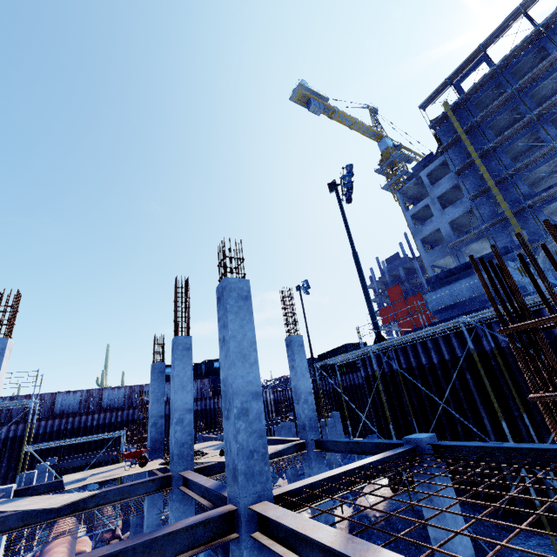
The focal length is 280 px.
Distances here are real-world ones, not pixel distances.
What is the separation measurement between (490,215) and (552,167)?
22.4 ft

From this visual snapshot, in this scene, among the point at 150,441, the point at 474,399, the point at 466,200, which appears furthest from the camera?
the point at 466,200

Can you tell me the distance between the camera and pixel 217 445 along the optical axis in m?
13.6

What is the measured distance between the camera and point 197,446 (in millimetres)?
14188

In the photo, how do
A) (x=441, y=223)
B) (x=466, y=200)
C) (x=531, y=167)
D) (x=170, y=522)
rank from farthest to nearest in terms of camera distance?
(x=441, y=223) > (x=466, y=200) > (x=531, y=167) > (x=170, y=522)

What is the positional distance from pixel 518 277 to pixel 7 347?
18839 millimetres

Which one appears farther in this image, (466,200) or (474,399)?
(466,200)

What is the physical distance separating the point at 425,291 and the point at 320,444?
59672 millimetres

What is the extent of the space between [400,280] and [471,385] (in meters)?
66.3

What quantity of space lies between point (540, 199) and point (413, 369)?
2698cm

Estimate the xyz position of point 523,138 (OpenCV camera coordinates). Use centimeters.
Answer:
(2587, -1475, 2941)

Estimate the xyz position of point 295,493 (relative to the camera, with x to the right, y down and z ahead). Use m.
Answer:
(0.32, 4.06, 5.25)

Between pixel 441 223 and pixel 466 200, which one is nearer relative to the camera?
pixel 466 200

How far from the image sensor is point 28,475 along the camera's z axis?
1347cm

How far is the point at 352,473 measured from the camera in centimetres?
601

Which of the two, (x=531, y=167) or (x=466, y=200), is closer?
(x=531, y=167)

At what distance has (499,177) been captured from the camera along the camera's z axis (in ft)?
95.7

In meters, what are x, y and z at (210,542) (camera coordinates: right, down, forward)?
(-1.06, 4.10, 4.32)

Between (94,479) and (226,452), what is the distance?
687 cm

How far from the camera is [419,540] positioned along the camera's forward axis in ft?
29.3

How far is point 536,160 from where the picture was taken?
90.7ft

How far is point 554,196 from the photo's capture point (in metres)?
26.6

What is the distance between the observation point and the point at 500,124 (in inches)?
1293
